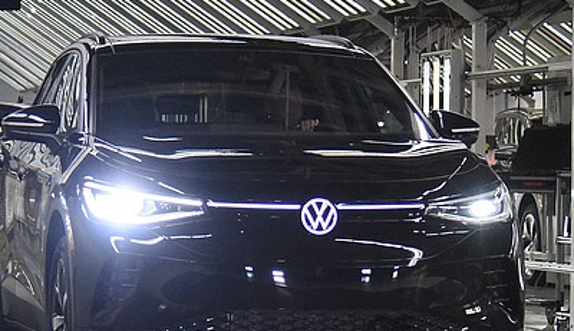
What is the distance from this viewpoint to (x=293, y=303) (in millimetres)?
7343

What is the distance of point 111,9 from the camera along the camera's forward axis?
1085 inches

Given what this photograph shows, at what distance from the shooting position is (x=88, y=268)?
740cm

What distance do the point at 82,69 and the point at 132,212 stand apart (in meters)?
1.47

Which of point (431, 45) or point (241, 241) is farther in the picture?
point (431, 45)

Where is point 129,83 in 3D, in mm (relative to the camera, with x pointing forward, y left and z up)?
(8508, 705, 367)

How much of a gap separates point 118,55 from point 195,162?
4.21ft

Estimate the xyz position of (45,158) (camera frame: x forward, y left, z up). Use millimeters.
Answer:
(8549, 1093, 33)

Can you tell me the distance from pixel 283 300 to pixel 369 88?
1.82 m

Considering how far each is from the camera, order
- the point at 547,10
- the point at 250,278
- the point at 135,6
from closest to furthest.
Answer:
the point at 250,278, the point at 547,10, the point at 135,6

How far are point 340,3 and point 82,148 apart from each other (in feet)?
38.0

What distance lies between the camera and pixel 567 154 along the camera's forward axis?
16.2m

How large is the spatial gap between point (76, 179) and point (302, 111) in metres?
1.34

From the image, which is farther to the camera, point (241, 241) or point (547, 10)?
point (547, 10)

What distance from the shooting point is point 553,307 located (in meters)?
14.1

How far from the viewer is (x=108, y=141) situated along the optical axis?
7.99 m

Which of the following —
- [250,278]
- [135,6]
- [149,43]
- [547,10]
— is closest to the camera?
[250,278]

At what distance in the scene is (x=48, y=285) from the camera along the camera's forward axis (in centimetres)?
804

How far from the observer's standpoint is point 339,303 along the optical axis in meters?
7.39

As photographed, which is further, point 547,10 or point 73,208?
point 547,10

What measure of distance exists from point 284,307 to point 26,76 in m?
32.4

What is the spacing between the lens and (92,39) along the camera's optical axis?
902cm

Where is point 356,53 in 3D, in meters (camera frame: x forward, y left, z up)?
(9.12, -0.33, 0.53)
